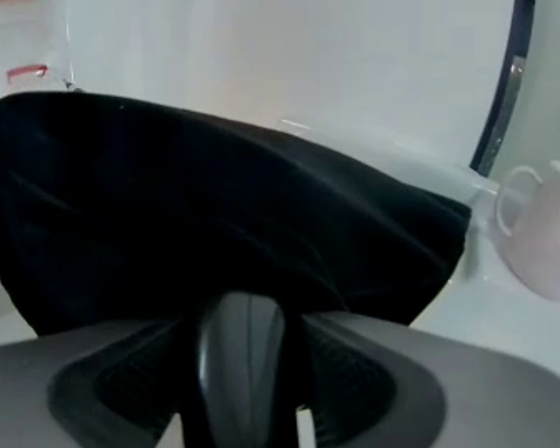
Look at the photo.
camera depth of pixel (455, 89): 0.219 m.
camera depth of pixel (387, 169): 0.282 m.
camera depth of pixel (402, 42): 0.227 m.
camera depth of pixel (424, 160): 0.266 m.
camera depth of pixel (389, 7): 0.215 m.
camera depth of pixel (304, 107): 0.341 m.
